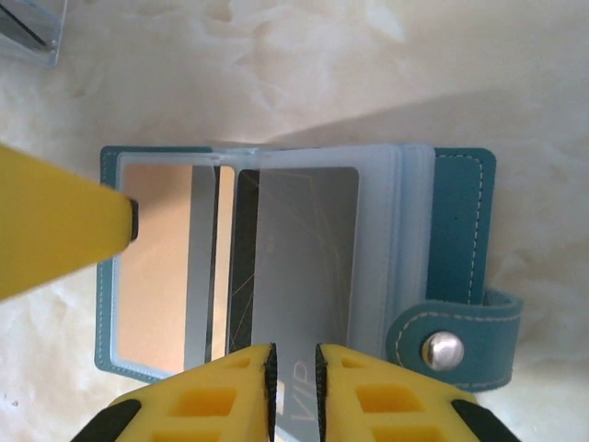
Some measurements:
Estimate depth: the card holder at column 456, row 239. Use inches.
About 4.3 in.
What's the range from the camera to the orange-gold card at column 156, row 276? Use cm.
It's 15.1 cm away.
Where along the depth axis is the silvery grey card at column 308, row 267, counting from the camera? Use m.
I'd estimate 0.111 m.
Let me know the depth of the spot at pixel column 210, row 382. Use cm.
Roughly 7.0 cm.
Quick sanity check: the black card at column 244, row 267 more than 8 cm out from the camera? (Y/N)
Y
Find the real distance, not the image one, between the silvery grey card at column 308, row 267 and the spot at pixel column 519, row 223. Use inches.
~2.6 in
